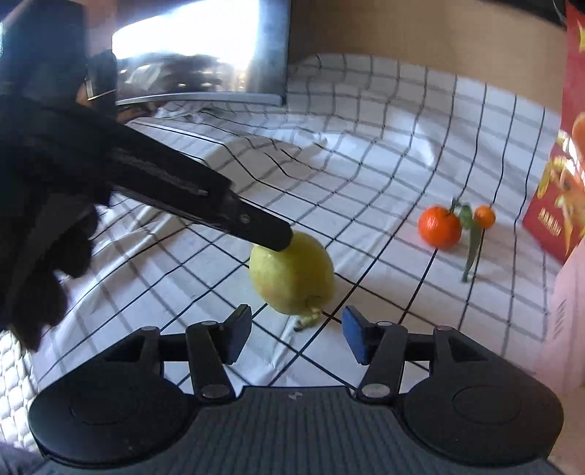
[request] Checking: how far is point (465, 41) from my camera right now?
A. 190.4 centimeters B. 48.5 centimeters C. 24.5 centimeters D. 96.1 centimeters
[reply] C
[request] Which sits further from the lens, point (397, 348) or point (121, 304)?
A. point (397, 348) B. point (121, 304)
[reply] B
[request] Point (186, 354) is how far from the camera?
A. 8.0 centimeters B. 16.2 centimeters
[reply] A
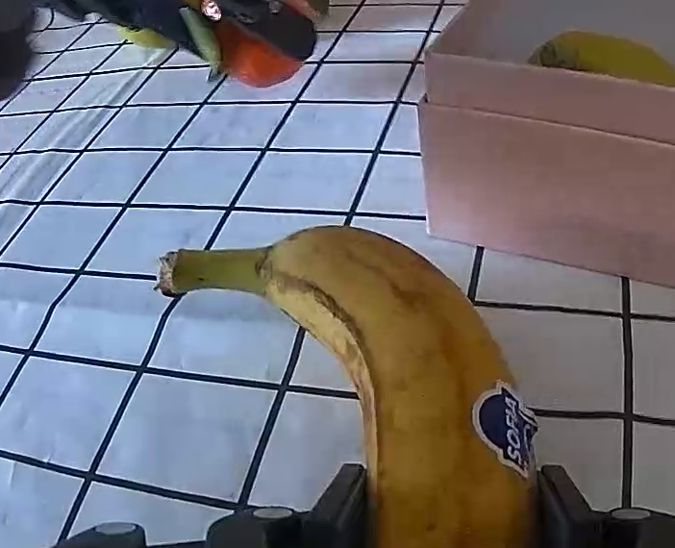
[request] Checking: how far is point (462, 459) from my camera right now?
A. 11.1 centimeters B. 21.0 centimeters C. 5.9 centimeters
[reply] A
[request] Which sits further from the lens, point (553, 155) or point (411, 155)?
A. point (411, 155) B. point (553, 155)
[reply] A
[request] Point (650, 298) is how far from the camera?
A. 20.2 centimeters B. 5.9 centimeters C. 11.0 centimeters D. 37.3 centimeters
[reply] A
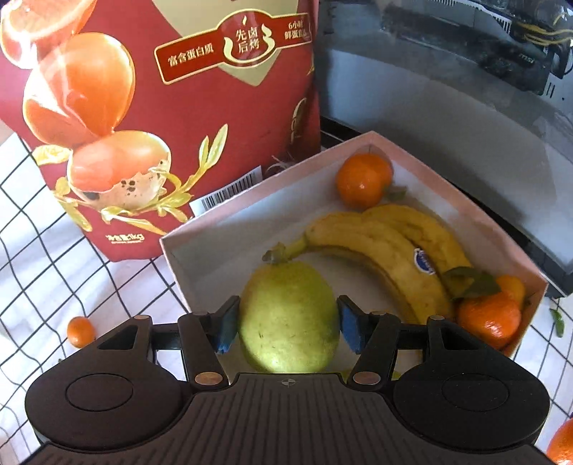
[request] Checking: how far is point (209, 15) from my camera right now?
A. 4.5 centimeters B. 7.1 centimeters C. 11.4 centimeters D. 18.2 centimeters
[reply] C
[request] Which sits further from the lens, point (196, 415) or point (236, 162)?
A. point (196, 415) B. point (236, 162)
[reply] B
[request] Point (129, 36) is how far from the camera?
A. 5.4 centimeters B. 1.7 centimeters C. 9.8 centimeters D. 3.0 centimeters
[reply] C
